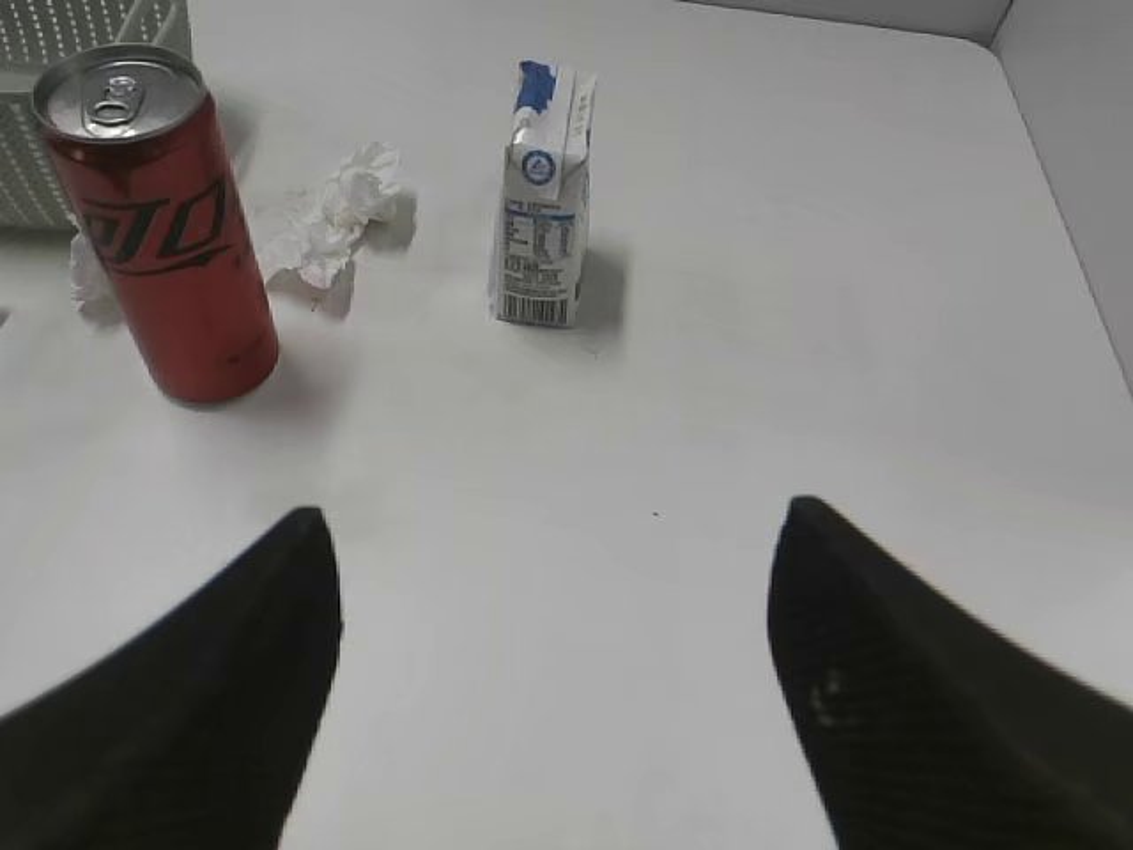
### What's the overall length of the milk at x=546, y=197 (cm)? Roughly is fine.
12 centimeters

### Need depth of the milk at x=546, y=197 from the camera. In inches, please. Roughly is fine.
14 inches

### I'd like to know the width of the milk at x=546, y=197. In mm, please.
38 millimeters

